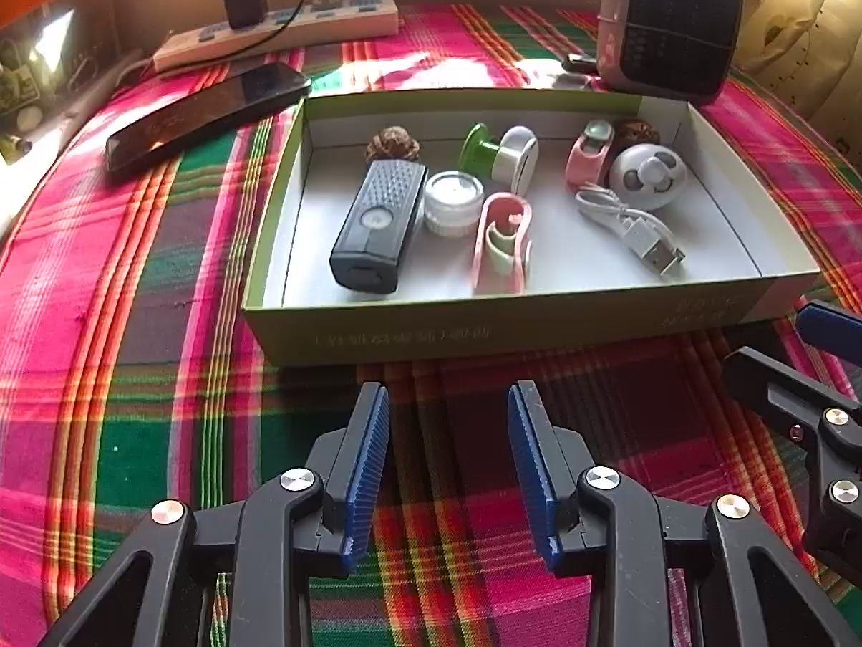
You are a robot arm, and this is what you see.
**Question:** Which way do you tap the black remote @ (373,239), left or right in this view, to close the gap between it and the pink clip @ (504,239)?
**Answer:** right

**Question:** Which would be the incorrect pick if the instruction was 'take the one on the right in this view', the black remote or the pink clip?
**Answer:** the black remote

